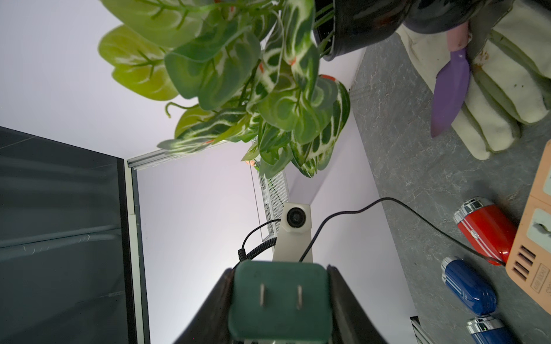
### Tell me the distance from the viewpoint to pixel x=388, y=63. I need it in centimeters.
Around 39.9 centimeters.

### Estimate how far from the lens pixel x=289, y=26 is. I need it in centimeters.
Close to 8.4 centimeters.

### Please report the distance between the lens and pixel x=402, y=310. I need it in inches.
Roughly 25.2 inches.

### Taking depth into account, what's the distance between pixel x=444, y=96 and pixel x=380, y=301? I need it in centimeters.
64.1 centimeters

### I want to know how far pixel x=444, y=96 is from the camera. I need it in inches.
That's 10.3 inches.

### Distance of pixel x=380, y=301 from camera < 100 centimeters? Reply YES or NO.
YES

